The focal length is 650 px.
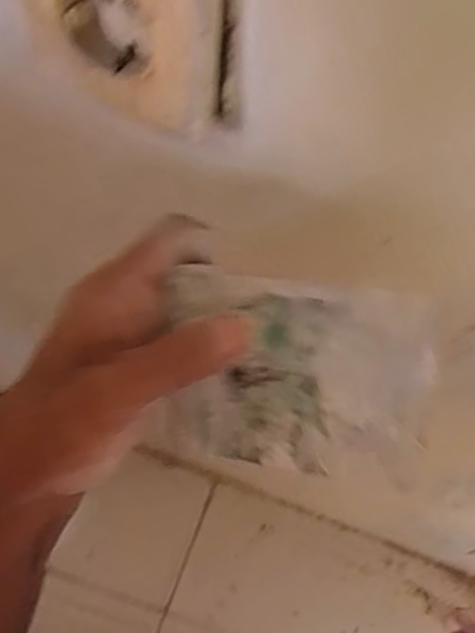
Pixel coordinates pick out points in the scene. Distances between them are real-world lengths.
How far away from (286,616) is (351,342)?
0.53 metres

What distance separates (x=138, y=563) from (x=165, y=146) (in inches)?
20.81

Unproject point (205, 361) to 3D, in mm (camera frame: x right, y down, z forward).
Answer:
(-11, 18, 249)

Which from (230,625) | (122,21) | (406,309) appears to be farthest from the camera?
(230,625)

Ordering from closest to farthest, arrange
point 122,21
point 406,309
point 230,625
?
point 406,309
point 122,21
point 230,625

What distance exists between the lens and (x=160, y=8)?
0.766 ft

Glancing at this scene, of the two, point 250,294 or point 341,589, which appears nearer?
point 250,294

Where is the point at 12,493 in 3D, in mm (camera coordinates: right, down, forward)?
(-90, 73, 266)

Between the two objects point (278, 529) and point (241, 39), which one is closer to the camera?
point (241, 39)

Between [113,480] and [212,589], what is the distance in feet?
0.53

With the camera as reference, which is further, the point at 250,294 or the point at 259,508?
the point at 259,508

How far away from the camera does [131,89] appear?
0.866 feet

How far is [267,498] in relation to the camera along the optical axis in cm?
73.3

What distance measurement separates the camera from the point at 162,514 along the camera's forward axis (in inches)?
28.58

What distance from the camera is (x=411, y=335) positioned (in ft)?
0.77

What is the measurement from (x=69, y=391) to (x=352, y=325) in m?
0.11

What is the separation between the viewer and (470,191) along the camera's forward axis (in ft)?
0.85

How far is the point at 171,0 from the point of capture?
22.9 cm

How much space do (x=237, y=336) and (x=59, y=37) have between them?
0.439 feet

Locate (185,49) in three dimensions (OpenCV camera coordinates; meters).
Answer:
(-0.017, -0.094, 0.241)

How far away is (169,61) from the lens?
0.812ft

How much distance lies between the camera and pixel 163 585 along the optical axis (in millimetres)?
690
